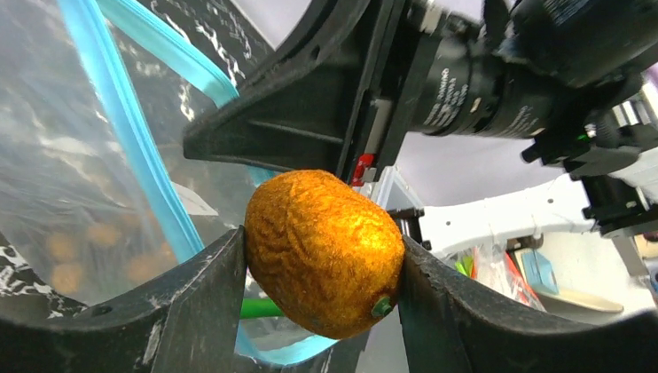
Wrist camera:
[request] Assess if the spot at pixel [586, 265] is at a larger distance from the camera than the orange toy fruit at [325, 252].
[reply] yep
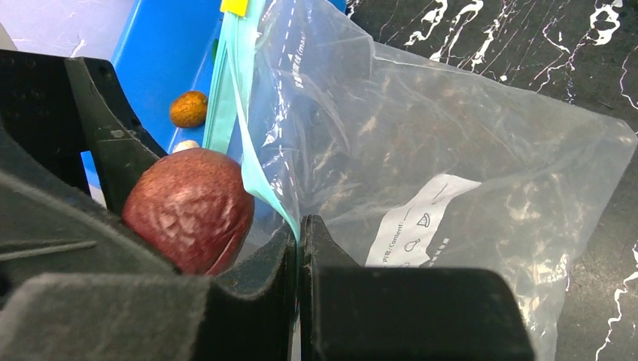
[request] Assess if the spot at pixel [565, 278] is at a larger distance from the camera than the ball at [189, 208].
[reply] yep
